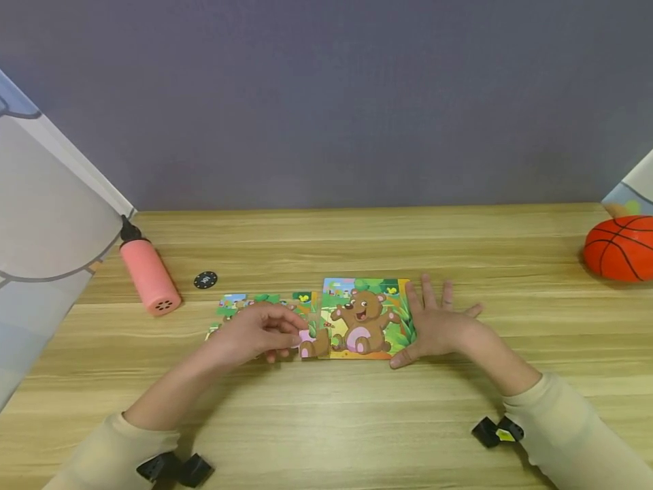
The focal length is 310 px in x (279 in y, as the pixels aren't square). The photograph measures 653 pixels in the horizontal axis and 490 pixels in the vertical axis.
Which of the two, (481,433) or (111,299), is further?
(111,299)

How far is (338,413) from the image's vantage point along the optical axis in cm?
39.3

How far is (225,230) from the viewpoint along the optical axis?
2.077ft

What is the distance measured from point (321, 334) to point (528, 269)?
0.38 meters

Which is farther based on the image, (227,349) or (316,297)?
(316,297)

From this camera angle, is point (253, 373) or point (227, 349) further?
point (253, 373)

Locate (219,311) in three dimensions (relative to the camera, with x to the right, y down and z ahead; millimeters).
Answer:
(-169, 117, 510)

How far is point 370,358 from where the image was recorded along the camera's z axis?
0.43 metres

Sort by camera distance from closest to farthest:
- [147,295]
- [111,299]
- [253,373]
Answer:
[253,373] → [147,295] → [111,299]

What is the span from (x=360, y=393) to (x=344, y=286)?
0.18 m

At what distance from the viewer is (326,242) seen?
1.919 feet

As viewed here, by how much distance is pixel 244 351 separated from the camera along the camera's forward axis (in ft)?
1.23

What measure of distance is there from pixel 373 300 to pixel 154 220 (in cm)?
48.8

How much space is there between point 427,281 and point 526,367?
210 millimetres

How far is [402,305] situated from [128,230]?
53.6cm

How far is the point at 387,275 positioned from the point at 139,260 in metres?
0.41

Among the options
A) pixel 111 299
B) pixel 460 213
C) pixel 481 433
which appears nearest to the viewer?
pixel 481 433

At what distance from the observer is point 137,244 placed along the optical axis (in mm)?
569

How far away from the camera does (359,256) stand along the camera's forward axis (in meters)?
0.55

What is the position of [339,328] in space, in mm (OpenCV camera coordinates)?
(20, 142, 469)

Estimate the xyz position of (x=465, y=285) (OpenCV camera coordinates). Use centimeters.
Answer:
(23.6, 7.7, 49.9)

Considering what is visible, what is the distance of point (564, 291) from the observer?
1.550 ft

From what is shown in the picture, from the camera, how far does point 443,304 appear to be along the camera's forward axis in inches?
17.81
